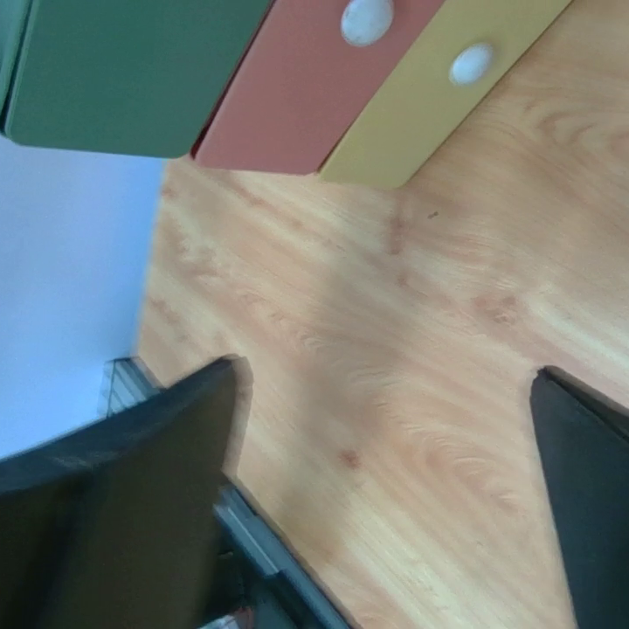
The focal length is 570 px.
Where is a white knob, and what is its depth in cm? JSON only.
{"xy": [472, 64], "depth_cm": 26.6}
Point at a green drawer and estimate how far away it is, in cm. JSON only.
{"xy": [102, 72], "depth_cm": 18.9}
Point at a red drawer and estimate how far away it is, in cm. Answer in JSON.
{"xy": [308, 77], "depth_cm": 23.1}
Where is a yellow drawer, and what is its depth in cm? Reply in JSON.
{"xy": [417, 107], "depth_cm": 28.3}
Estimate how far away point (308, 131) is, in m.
0.259
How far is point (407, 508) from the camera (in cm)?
37.5
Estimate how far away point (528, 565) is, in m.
0.314
